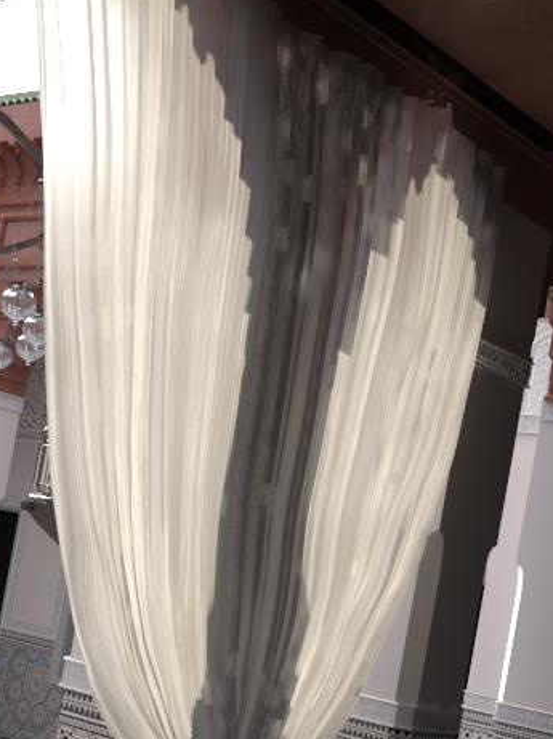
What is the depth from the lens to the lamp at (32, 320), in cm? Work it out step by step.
Edges: (33, 284), (19, 356)
Physical size across the view ≈ 19.1 cm
Size in the image = √((33 - 19)² + (356 - 284)²) = 73 px
Focal length ≈ 1420 px
Depth = focal length · physical size / size in the image = 1420 · 19.1 / 73 = 371.5 cm
